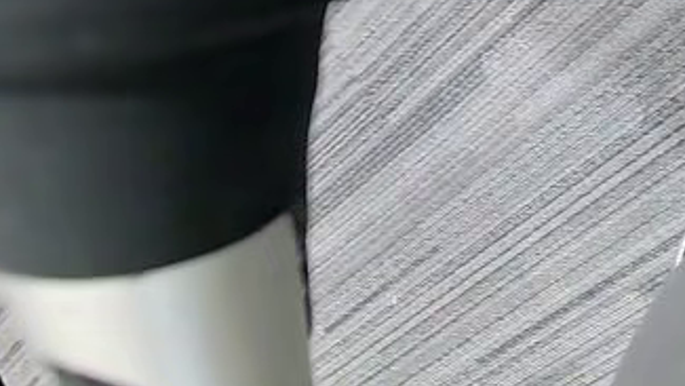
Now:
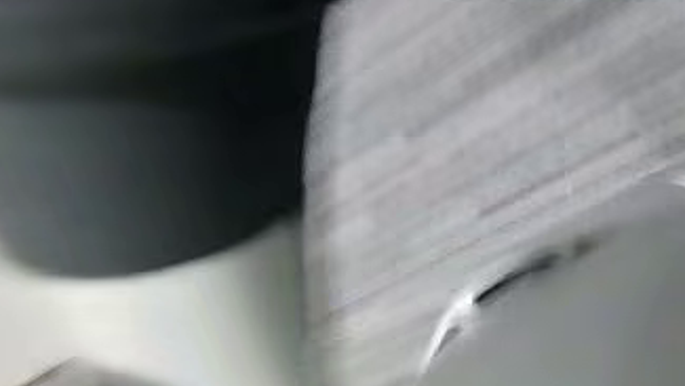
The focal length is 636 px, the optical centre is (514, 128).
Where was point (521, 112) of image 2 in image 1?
[353, 231]
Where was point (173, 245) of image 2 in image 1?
on the gripper
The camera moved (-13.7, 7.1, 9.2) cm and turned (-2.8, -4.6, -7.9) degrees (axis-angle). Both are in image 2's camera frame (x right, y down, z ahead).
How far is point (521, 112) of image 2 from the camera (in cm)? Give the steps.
In image 1: (353, 231)
Lens distortion: small
Without the rotation = (353, 231) rotated by (2.8, 4.6, 7.9) degrees = (397, 179)
Disparity in x = 397 - 521 = -124 px
Pixels from centre = 397 - 514 = -117 px
Depth = (focal length * move right - pixels from centre * move ahead) / disparity = (636 * (-13.7) - (-117) * 9.2) / (-124) = (-8713.2 - (-1076.4)) / (-124) = -7636.8 / (-124) = 61.6 cm
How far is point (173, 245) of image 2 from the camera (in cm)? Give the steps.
In image 1: it moves with the camera, so can't triangulate
Depth by eye ≈ 6.8 cm
